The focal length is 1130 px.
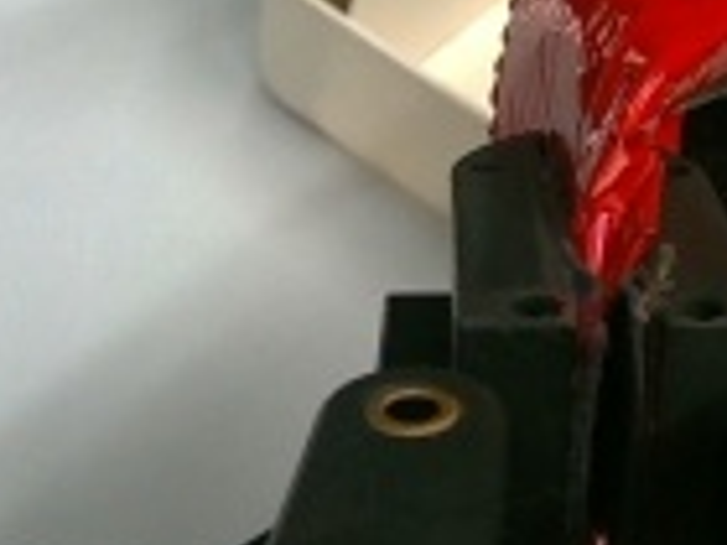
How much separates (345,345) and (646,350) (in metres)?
0.216

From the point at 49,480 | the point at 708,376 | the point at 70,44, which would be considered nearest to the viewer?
the point at 708,376

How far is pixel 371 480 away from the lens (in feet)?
0.222

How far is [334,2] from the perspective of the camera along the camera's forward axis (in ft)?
1.049

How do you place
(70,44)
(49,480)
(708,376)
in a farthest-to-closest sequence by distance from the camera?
(70,44) → (49,480) → (708,376)

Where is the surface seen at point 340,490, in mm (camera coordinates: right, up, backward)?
(-1, -13, -67)

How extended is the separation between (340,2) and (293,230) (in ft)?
0.221

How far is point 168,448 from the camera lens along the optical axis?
0.264m

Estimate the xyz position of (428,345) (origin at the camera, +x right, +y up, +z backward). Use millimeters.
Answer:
(5, -6, -90)

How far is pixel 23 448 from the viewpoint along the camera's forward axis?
0.844ft

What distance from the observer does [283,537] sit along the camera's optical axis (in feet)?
0.208

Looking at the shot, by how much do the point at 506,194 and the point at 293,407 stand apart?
0.187 metres

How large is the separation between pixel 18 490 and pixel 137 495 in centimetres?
2.5

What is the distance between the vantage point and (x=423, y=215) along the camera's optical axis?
0.325 meters

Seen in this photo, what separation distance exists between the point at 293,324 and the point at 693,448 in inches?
8.56

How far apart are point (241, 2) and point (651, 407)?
0.309m

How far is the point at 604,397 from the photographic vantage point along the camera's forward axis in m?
0.086

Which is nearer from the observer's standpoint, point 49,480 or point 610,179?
point 610,179

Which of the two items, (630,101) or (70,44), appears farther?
(70,44)

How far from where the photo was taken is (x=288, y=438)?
0.272 metres

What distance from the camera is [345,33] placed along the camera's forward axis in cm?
29.2

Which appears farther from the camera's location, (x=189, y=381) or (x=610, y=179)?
(x=189, y=381)

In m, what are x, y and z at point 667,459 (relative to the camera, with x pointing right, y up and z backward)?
(0.022, -0.013, -0.080)
